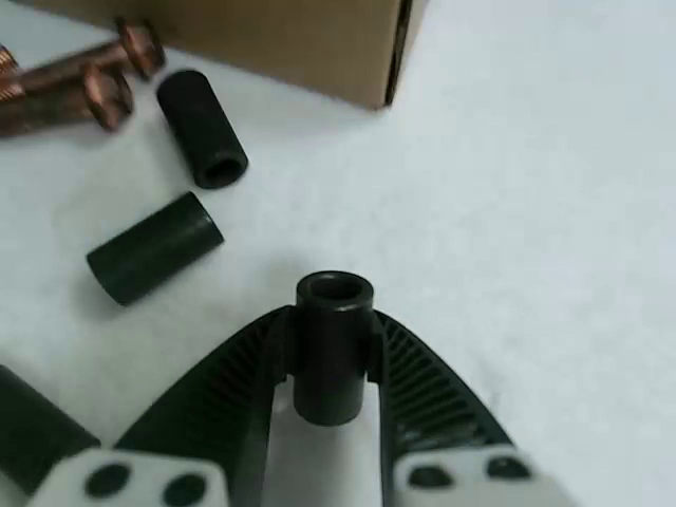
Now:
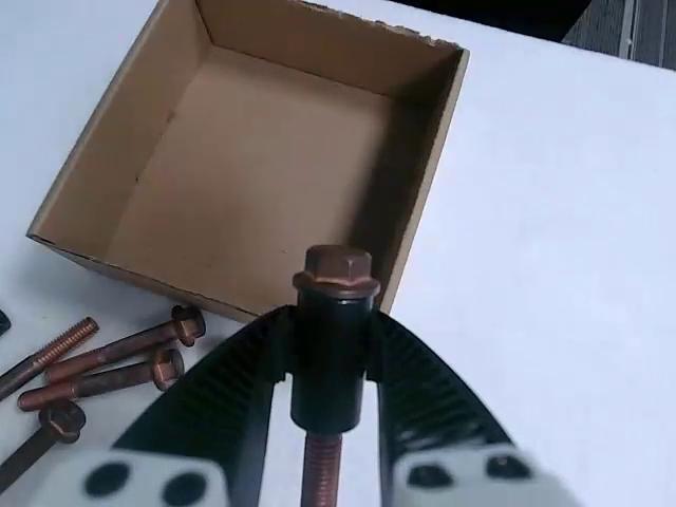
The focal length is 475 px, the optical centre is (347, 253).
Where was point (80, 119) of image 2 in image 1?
out of view
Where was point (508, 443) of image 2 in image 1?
on the gripper
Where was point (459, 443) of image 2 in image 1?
on the gripper
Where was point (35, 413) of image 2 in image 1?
out of view
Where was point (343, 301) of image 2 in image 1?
moved
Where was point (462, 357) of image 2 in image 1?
[520, 109]
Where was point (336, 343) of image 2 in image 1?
moved
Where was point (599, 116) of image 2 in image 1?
out of view
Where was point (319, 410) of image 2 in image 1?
moved
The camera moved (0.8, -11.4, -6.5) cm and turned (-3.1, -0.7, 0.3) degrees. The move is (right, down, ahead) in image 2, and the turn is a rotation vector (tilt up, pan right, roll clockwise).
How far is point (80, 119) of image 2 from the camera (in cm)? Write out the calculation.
In image 1: out of view, so can't triangulate
Depth ~ 27.9 cm
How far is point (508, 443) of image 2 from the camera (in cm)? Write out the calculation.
In image 1: it moves with the camera, so can't triangulate
Depth ~ 8.4 cm
